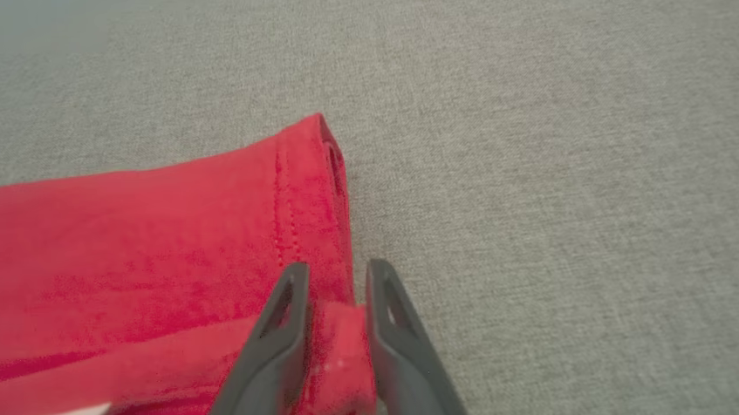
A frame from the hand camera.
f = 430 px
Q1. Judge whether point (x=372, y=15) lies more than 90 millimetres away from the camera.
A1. Yes

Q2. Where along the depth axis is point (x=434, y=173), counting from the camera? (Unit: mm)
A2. 155

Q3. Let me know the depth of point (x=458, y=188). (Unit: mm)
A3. 150

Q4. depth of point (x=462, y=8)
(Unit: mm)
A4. 225

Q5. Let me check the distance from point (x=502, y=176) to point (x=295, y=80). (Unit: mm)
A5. 103

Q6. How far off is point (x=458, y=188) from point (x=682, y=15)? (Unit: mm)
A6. 147

